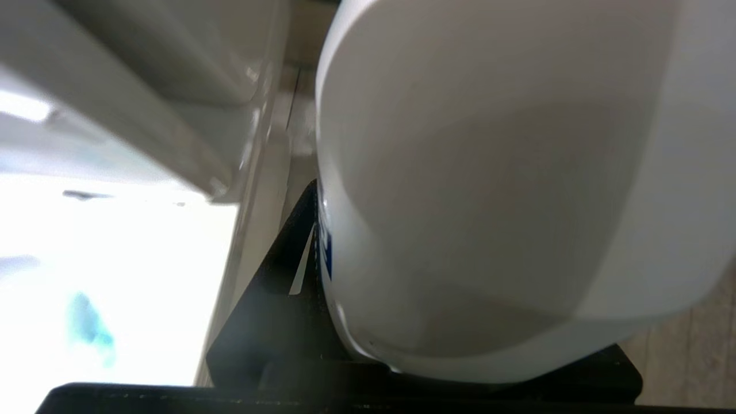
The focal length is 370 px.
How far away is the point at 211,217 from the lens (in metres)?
0.351

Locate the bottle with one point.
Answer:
(489, 202)

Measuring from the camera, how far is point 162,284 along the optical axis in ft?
1.131

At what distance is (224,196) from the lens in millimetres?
344

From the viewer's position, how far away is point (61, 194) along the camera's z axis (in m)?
0.343

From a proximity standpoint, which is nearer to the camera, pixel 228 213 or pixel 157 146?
pixel 157 146

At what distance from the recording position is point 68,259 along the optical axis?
1.121 feet

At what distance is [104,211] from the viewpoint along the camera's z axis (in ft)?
1.132

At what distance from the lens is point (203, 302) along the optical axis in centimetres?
34.6

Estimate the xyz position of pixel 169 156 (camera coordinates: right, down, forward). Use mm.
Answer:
(-124, -33, 228)

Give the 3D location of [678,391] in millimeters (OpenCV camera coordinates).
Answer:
(576, 338, 673)

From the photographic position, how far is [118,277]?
344 millimetres

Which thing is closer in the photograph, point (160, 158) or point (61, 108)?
point (61, 108)

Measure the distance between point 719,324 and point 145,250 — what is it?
972 mm

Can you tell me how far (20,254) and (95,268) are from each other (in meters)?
0.069

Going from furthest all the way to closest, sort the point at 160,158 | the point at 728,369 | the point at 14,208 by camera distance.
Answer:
the point at 728,369
the point at 14,208
the point at 160,158

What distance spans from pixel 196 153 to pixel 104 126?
0.260 ft

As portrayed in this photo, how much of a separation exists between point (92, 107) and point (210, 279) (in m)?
0.212
